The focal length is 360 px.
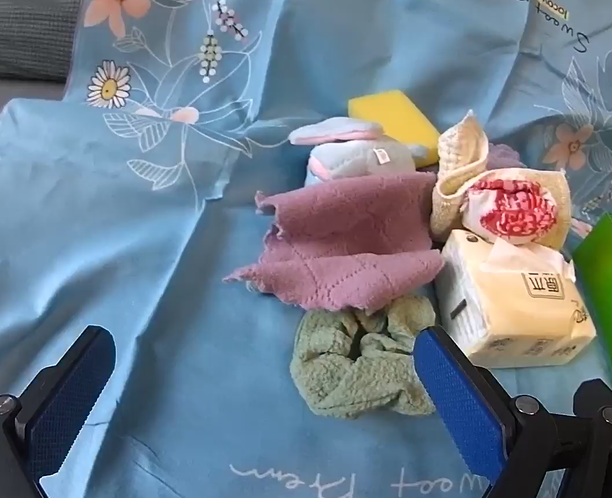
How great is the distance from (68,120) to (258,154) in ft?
0.557

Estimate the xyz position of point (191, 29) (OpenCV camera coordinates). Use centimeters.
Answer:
(-12.2, -24.3, 32.8)

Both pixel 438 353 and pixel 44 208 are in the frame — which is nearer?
pixel 438 353

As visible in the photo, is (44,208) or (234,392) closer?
(234,392)

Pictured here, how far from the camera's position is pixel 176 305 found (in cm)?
20.7

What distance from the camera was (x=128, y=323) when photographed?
19.2 cm

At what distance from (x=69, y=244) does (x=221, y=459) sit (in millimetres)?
178

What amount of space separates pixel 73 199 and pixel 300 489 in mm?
252

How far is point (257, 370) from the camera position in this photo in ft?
0.640

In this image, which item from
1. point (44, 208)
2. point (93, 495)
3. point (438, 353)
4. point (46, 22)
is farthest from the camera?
point (46, 22)

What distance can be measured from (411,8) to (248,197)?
26.5 centimetres

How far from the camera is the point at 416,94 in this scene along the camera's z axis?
1.160 feet

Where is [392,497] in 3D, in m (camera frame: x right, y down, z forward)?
(0.051, 0.137, 0.159)

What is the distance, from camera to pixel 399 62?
0.338 m

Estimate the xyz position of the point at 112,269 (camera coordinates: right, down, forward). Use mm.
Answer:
(-127, 15, 210)

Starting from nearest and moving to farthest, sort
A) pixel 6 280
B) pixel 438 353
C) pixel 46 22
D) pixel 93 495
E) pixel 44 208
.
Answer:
pixel 438 353 < pixel 93 495 < pixel 6 280 < pixel 44 208 < pixel 46 22

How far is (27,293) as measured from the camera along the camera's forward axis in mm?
179

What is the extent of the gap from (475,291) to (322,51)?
284 mm

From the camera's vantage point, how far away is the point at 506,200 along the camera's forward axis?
0.218 meters

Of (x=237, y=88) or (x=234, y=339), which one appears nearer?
(x=234, y=339)

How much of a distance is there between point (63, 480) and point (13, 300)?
0.396 ft

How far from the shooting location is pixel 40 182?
0.730 ft

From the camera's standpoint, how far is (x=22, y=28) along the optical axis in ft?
0.914
